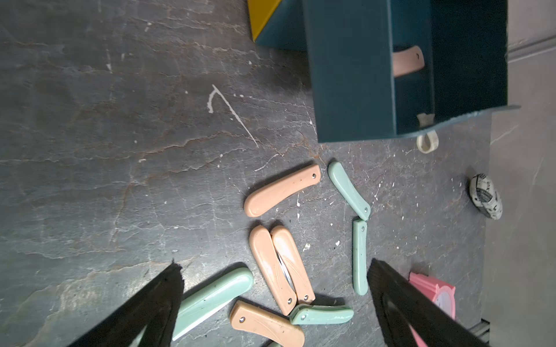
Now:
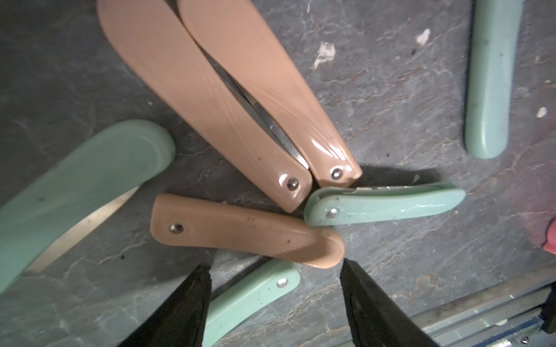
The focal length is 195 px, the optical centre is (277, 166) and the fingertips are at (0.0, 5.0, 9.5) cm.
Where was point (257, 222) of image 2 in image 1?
[273, 319]
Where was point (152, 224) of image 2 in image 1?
[233, 317]
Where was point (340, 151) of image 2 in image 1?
[308, 287]
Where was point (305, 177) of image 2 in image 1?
[294, 298]
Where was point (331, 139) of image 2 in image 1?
[306, 282]
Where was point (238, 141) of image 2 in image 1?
[276, 281]
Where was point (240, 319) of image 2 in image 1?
out of view
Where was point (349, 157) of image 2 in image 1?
[311, 290]
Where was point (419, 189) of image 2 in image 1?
[336, 308]
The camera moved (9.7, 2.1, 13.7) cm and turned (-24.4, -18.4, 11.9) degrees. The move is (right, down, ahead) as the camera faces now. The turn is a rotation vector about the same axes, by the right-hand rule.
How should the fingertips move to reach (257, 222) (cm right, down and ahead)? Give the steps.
Same point in image 1: (273, 319)
Lens distortion: small
Without the rotation = (273, 319) rotated by (24.4, 18.4, -11.9) degrees = (352, 211)
Parallax in x = 352 - 257 = 95 px
Pixels from centre = 352 - 277 = 75 px
Depth = (focal length * move right - pixels from centre * move ahead) / parallax = (195 * 9.7 - 75 * 13.7) / 95 = (1891.5 - 1027.5) / 95 = 864 / 95 = 9.1 cm
Right of the camera: about -0.9 cm
Down from the camera: about 2.4 cm
Offset = (right, down, depth) - fingertips = (-0.9, 2.4, 9.1) - (0.0, 5.0, 9.5) = (-0.9, -2.6, -0.4) cm
Between the fingers? no
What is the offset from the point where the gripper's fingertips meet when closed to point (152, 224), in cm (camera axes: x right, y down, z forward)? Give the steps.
Same point in image 1: (233, 317)
Lens distortion: small
Without the rotation = (233, 317) rotated by (24.4, 18.4, -11.9) degrees = (318, 211)
Parallax in x = 318 - 152 = 166 px
Pixels from centre = 318 - 277 = 41 px
Depth = (focal length * move right - pixels from centre * move ahead) / parallax = (195 * 9.7 - 41 * 13.7) / 166 = (1891.5 - 561.7) / 166 = 1329.8 / 166 = 8.0 cm
Right of the camera = (x - centre x) * depth / focal length = (152 - 277) * 8.0 / 195 = -5.1 cm
Down from the camera = (y - centre y) * depth / focal length = (224 - 166) * 8.0 / 195 = 2.4 cm
Offset = (right, down, depth) - fingertips = (-5.1, 2.4, 8.0) - (0.0, 5.0, 9.5) = (-5.1, -2.6, -1.5) cm
Between the fingers? no
